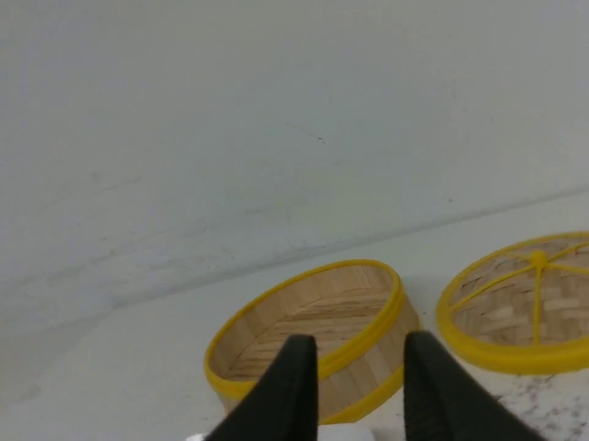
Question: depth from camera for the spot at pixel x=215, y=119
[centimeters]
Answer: About 92.9cm.

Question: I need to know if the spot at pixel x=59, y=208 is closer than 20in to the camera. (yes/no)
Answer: No.

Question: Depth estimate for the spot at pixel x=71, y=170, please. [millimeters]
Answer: About 1106mm.

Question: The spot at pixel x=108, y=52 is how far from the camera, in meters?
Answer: About 0.948m.

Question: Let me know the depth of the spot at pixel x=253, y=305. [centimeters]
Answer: About 68.3cm.

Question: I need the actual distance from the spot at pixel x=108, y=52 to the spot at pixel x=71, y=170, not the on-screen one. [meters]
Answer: About 0.268m.

